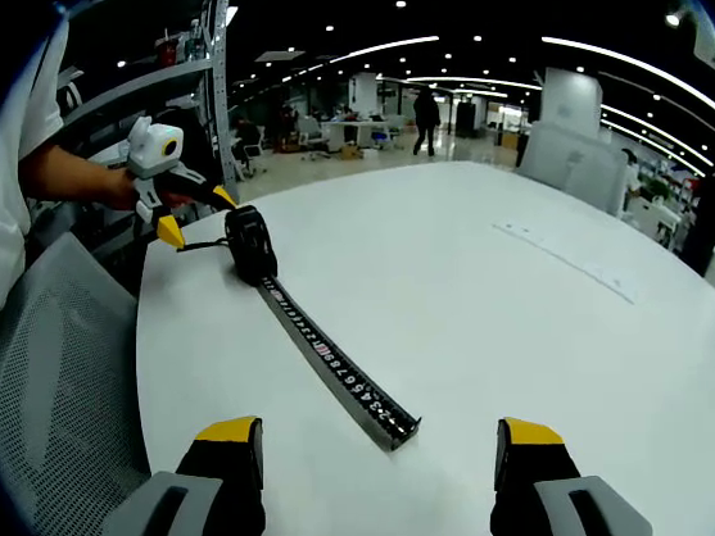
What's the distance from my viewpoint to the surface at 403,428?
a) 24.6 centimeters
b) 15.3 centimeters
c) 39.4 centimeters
b) 15.3 centimeters
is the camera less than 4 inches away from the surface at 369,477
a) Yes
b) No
b) No
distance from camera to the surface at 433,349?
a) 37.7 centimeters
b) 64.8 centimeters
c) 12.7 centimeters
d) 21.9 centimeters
d) 21.9 centimeters
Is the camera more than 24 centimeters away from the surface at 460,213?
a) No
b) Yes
b) Yes
